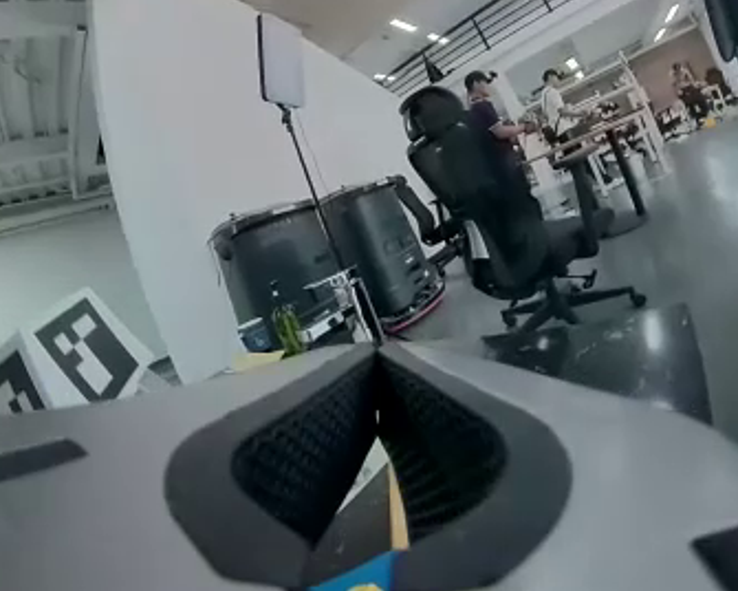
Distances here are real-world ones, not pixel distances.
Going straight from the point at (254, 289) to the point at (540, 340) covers 5 feet.
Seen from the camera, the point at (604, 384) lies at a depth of 1 foot.
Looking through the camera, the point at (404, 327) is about 8 feet away.
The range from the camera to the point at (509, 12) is 14 feet.
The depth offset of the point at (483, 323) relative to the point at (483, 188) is 3 feet.
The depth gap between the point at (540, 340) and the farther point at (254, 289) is 4 feet.
